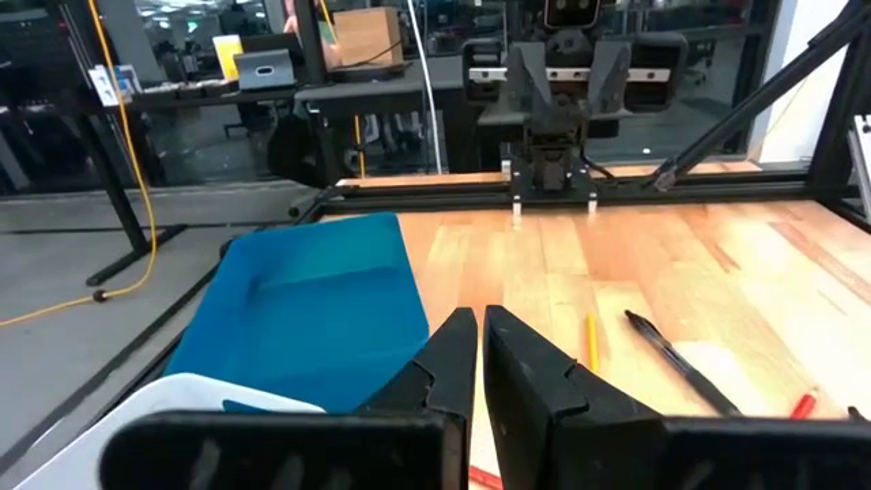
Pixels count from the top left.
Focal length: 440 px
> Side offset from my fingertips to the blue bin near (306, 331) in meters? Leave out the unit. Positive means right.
-0.143
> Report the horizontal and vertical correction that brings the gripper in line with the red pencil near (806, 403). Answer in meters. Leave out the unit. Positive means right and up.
0.247, -0.151
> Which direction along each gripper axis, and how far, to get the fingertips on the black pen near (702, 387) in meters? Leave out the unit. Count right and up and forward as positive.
0.184, -0.151, 0.174
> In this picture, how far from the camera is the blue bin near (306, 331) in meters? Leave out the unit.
0.438
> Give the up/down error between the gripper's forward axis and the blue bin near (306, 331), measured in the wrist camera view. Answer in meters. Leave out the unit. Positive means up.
-0.171
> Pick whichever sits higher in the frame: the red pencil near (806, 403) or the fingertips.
the fingertips
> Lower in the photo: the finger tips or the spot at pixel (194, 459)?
the spot at pixel (194, 459)
